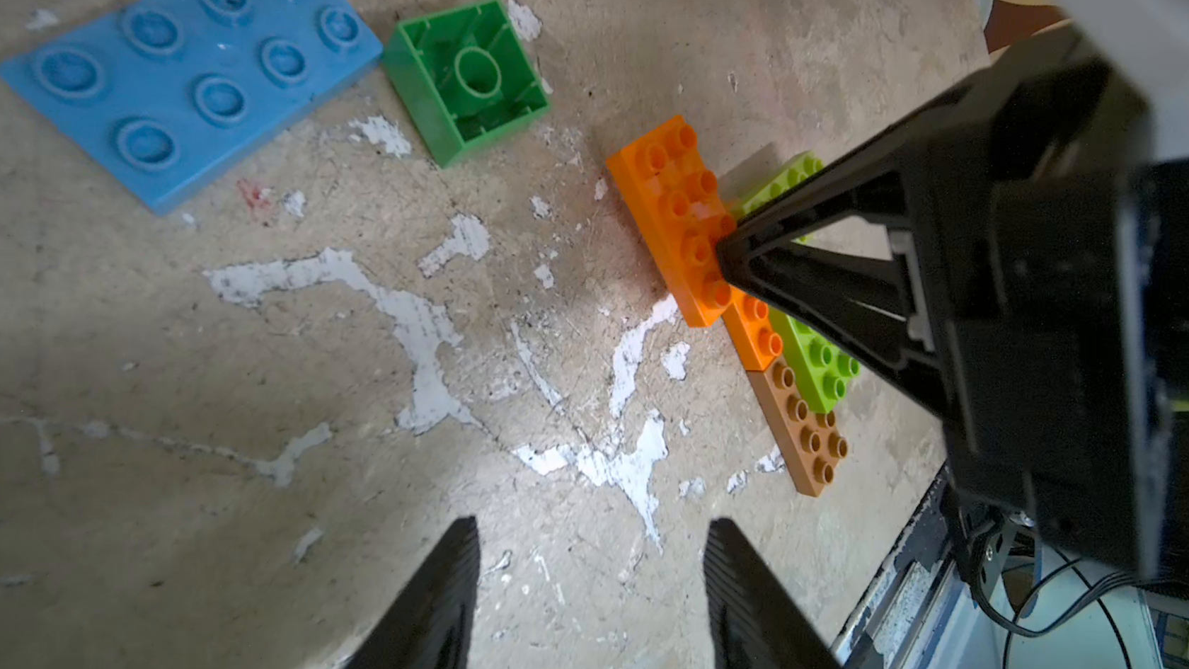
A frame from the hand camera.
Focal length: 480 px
Input: Which way, left or right, should the blue brick at pixel (x=181, y=80) be dragged across the image to reach the orange brick at pixel (x=667, y=186)?
A: right B: left
Output: A
Input: Image-space vertical direction needed to move the orange brick at pixel (x=667, y=186) onto the blue brick at pixel (x=181, y=80): up or down?
A: down B: up
Output: B
Input: compared to the blue brick at pixel (x=181, y=80), is the orange brick at pixel (x=667, y=186) closer to or farther from the camera?
A: closer B: farther
Output: B
Input: Based on the image, is the orange brick at pixel (x=667, y=186) more than 62 mm across?
A: Yes B: No
Output: B
